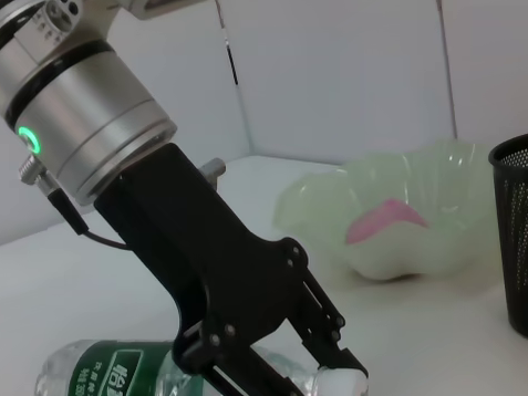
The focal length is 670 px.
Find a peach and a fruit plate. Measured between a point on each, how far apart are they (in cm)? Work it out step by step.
Peach: pixel (389, 218), depth ≈ 47.8 cm
Fruit plate: pixel (393, 261), depth ≈ 47.0 cm
Gap across the image ≈ 3.1 cm
Depth gap = 47.8 − 47.0 = 0.8 cm
Total distance = √(gap across the image² + depth gap²) = √(3.1² + 0.8²) = 3.2 cm
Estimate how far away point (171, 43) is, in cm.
91.1
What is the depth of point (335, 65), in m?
0.778
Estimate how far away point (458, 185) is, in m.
0.581
